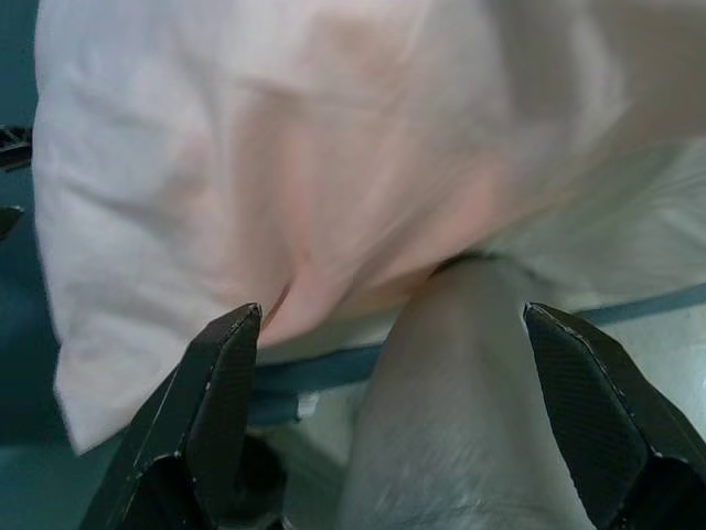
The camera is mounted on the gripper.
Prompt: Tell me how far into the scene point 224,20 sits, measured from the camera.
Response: 14.2 centimetres

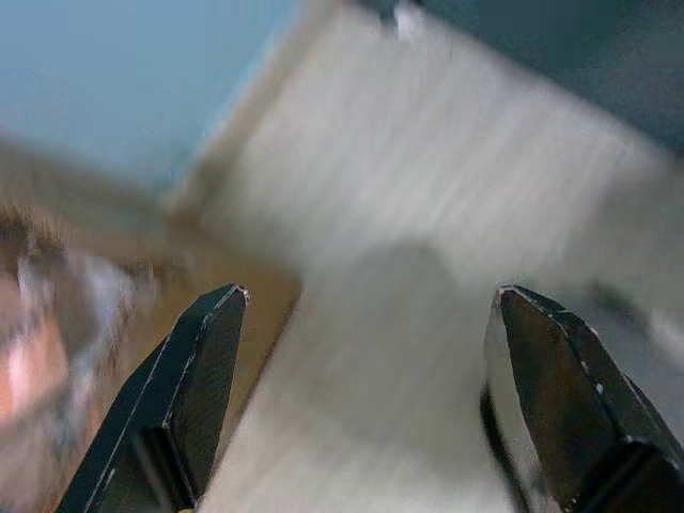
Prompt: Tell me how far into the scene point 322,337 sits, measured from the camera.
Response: 59.6 centimetres

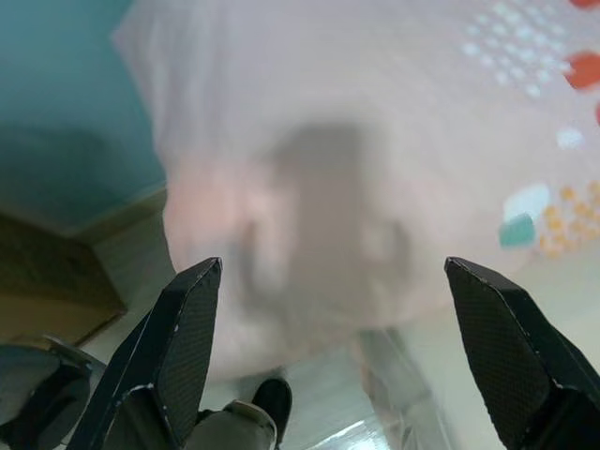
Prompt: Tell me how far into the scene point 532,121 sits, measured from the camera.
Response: 23.1 centimetres

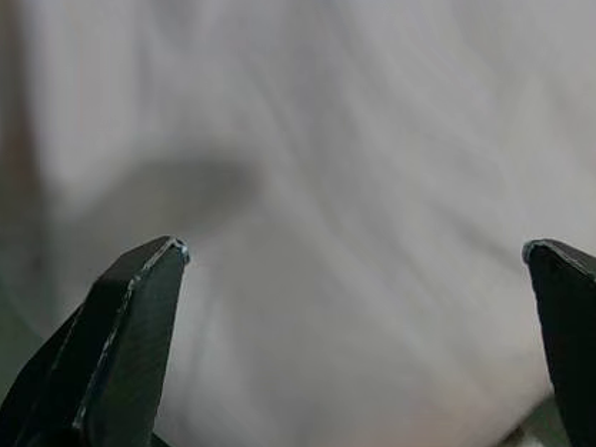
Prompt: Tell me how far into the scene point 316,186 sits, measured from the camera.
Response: 17.8 centimetres

